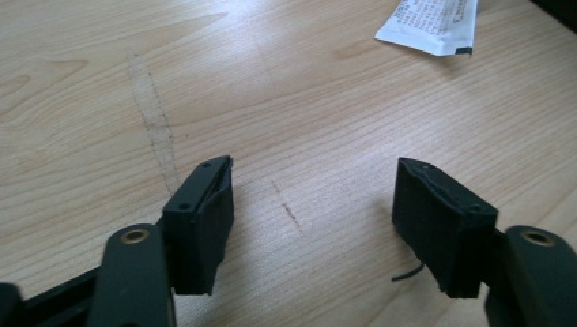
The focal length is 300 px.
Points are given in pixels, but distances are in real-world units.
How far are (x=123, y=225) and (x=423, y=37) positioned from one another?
156 mm

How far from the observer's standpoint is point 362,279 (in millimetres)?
100

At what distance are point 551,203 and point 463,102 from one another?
2.04 inches

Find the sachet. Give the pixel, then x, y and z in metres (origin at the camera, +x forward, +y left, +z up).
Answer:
[429,22], at (0.146, -0.070, 0.070)

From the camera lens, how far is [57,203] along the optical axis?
0.112m

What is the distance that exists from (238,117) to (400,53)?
85 millimetres

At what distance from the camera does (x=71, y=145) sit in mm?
123

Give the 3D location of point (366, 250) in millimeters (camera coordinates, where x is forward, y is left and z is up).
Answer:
(105, -28, -31)

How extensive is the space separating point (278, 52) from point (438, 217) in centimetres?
10.8

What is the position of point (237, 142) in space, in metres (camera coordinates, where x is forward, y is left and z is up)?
(0.123, 0.021, 0.009)

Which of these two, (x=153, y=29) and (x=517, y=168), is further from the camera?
(x=153, y=29)

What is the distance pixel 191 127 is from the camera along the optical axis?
126mm

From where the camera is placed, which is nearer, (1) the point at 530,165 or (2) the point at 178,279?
(2) the point at 178,279

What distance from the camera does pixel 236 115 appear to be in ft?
0.421

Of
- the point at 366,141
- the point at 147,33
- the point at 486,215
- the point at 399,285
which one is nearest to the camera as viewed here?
the point at 486,215

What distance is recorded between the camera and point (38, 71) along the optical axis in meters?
0.140

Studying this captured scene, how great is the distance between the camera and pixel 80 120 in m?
0.128

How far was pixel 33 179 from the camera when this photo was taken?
0.117m
